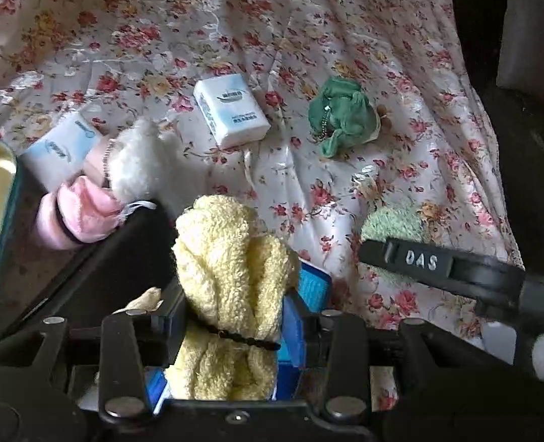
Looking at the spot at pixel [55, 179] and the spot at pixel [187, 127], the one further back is the spot at pixel [187, 127].
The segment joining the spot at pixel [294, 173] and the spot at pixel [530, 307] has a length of 26.9 cm.
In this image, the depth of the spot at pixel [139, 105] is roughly 34.5 cm.
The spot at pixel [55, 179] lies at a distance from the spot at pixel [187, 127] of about 14.1 cm.
